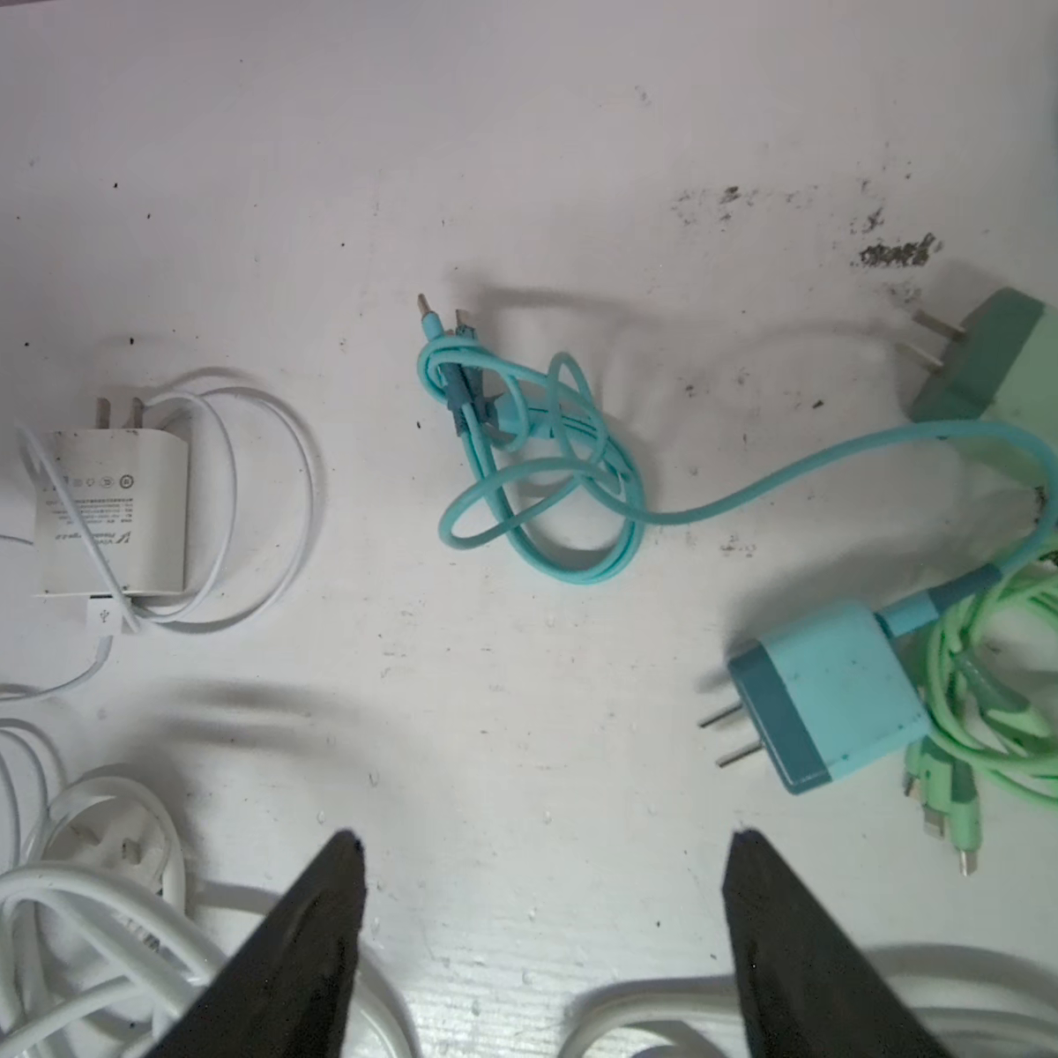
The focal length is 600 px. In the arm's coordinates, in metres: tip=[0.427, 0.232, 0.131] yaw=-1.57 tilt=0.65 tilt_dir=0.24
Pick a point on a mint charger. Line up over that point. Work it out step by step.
Mint charger: at (1033, 384)
Spot straight below the gripper: (600, 730)
Offset right in the image ≈ 0.133 m
Offset up in the image ≈ 0.100 m
Image right, in the arm's axes = (cos(yaw), sin(yaw)) = (cos(-1.57), sin(-1.57)) = (0.001, -1.000)
Image up, in the arm's axes = (-sin(yaw), cos(yaw)) = (1.000, 0.001)
Move = offset right * image right + offset up * image up = 0.133 * (0.001, -1.000) + 0.100 * (1.000, 0.001) = (0.100, -0.133) m
New position = tip + move = (0.427, 0.232) + (0.100, -0.133) = (0.527, 0.099) m
Distance to move = sqrt(0.100^2 + (-0.133)^2) = 0.166 m
Lined up before moving (within 0.02 m)? 0.166 >= 0.02, so no
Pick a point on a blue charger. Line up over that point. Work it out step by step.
Blue charger: at (825, 700)
Spot straight below the gripper: (600, 730)
Offset right in the image ≈ 0.069 m
Offset up in the image ≈ 0.013 m
Image right, in the arm's axes = (cos(yaw), sin(yaw)) = (cos(-1.57), sin(-1.57)) = (0.001, -1.000)
Image up, in the arm's axes = (-sin(yaw), cos(yaw)) = (1.000, 0.001)
Move = offset right * image right + offset up * image up = 0.069 * (0.001, -1.000) + 0.013 * (1.000, 0.001) = (0.013, -0.069) m
New position = tip + move = (0.427, 0.232) + (0.013, -0.069) = (0.440, 0.163) m
Distance to move = sqrt(0.013^2 + (-0.069)^2) = 0.070 m
Lined up before moving (within 0.02 m)? 0.070 >= 0.02, so no
